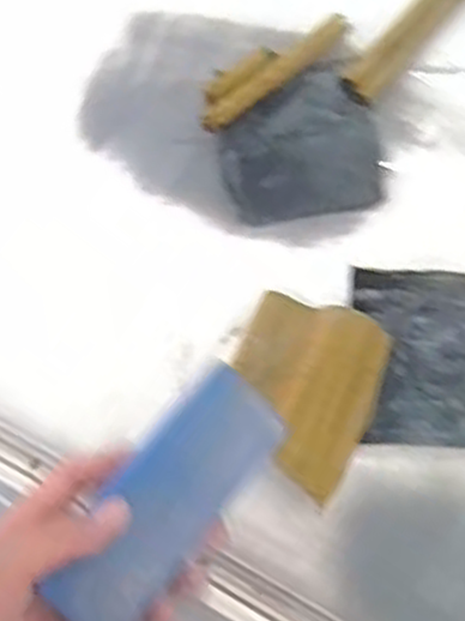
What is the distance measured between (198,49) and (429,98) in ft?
0.596

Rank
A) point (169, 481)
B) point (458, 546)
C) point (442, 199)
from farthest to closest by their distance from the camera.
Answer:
point (442, 199) > point (458, 546) > point (169, 481)

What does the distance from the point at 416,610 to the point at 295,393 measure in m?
0.142

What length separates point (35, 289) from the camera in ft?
2.020

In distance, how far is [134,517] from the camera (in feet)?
1.473

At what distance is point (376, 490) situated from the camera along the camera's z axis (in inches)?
20.61

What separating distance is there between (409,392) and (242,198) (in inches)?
7.06

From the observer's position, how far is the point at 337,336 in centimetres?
54.4

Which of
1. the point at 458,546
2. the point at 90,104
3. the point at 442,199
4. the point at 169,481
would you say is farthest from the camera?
the point at 90,104

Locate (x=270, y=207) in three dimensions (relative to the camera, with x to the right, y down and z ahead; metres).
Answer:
(0.026, -0.071, 0.610)

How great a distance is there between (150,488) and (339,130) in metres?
0.295

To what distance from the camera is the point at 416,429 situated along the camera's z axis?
20.99 inches

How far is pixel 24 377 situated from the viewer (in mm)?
596

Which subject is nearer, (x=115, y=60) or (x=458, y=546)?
(x=458, y=546)

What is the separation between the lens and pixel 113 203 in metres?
0.630

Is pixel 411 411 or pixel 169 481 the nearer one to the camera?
pixel 169 481

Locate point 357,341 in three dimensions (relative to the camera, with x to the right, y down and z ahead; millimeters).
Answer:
(77, 19, 544)

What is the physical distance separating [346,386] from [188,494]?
130 mm

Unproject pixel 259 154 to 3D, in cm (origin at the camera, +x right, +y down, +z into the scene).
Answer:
(1.9, -11.1, 62.4)

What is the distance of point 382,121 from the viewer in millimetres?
616

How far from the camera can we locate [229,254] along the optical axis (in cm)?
60.3

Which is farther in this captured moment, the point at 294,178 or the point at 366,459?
the point at 294,178

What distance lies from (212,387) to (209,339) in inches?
4.67
